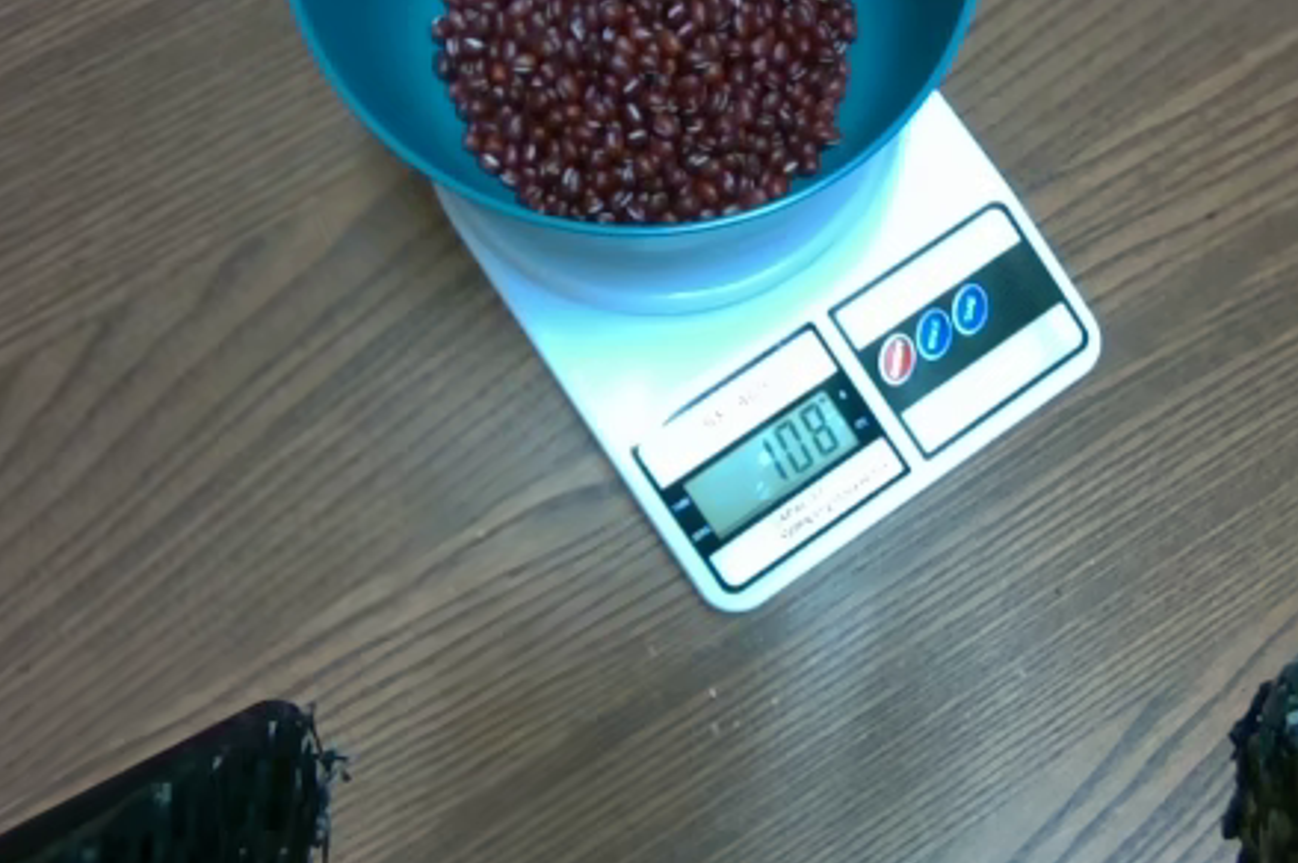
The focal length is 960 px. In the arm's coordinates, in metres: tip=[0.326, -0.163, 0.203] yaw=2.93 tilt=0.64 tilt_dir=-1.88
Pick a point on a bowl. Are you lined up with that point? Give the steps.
Bowl: pixel (921, 4)
Going straight down, the gripper lands at: (739, 647)
Error right in the picture: about 0.043 m
Error up in the picture: about 0.170 m
Picture right, in the arm's axes = (cos(yaw), sin(yaw)) = (cos(2.93), sin(2.93)) = (-0.978, 0.210)
Picture up, in the arm's axes = (-sin(yaw), cos(yaw)) = (-0.210, -0.978)
Move = error right * picture right + error up * picture up = 0.043 * (-0.978, 0.210) + 0.170 * (-0.210, -0.978) = (-0.078, -0.157) m
New position = tip + move = (0.326, -0.163) + (-0.078, -0.157) = (0.248, -0.320) m
Length of the move = sqrt((-0.078)^2 + (-0.157)^2) = 0.175 m
Lined up (within 0.02 m)? 0.175 >= 0.02, so no
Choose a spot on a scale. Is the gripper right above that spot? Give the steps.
Scale: pixel (980, 196)
Going straight down, the gripper lands at: (739, 647)
Error right in the picture: about 0.074 m
Error up in the picture: about 0.141 m
Picture right, in the arm's axes = (cos(yaw), sin(yaw)) = (cos(2.93), sin(2.93)) = (-0.978, 0.210)
Picture up, in the arm's axes = (-sin(yaw), cos(yaw)) = (-0.210, -0.978)
Move = error right * picture right + error up * picture up = 0.074 * (-0.978, 0.210) + 0.141 * (-0.210, -0.978) = (-0.102, -0.122) m
New position = tip + move = (0.326, -0.163) + (-0.102, -0.122) = (0.224, -0.285) m
Length of the move = sqrt((-0.102)^2 + (-0.122)^2) = 0.159 m
Lined up (within 0.02 m)? 0.159 >= 0.02, so no
